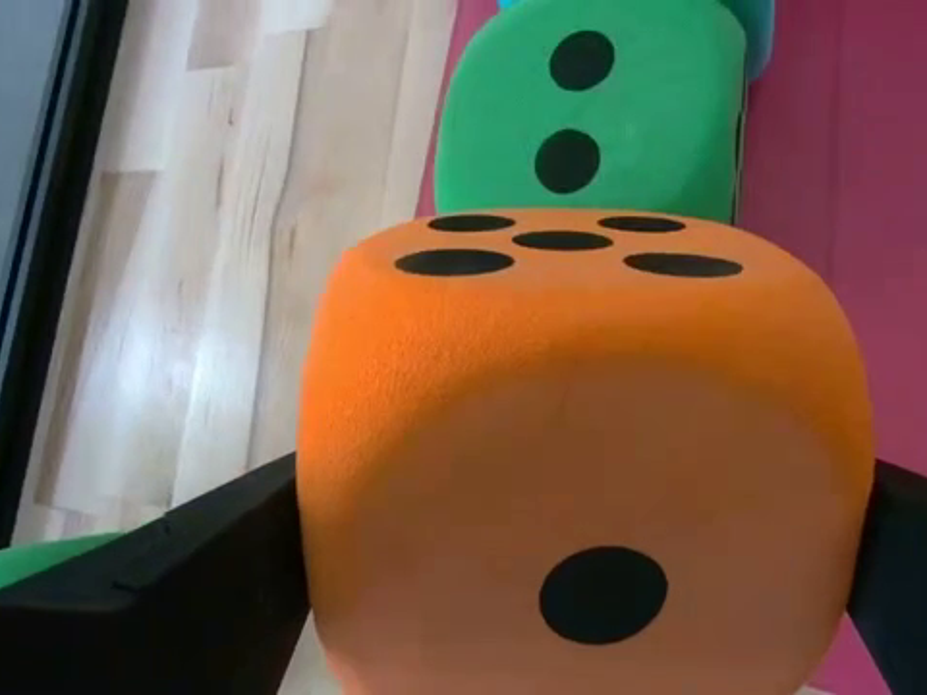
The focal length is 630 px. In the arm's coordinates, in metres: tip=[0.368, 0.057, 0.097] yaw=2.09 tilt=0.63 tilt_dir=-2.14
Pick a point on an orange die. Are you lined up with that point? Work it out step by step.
Orange die: at (586, 435)
Going straight down, the gripper lands at: (574, 461)
Error right in the image: about 0.010 m
Error up in the image: about 0.002 m
Image right, in the arm's axes = (cos(yaw), sin(yaw)) = (cos(2.09), sin(2.09)) = (-0.496, 0.868)
Image up, in the arm's axes = (-sin(yaw), cos(yaw)) = (-0.868, -0.496)
Move = error right * image right + error up * image up = 0.010 * (-0.496, 0.868) + 0.002 * (-0.868, -0.496) = (-0.007, 0.008) m
New position = tip + move = (0.368, 0.057) + (-0.007, 0.008) = (0.361, 0.065) m
Distance to move = sqrt((-0.007)^2 + 0.008^2) = 0.011 m
Lined up (within 0.02 m)? 0.011 < 0.02, so yes
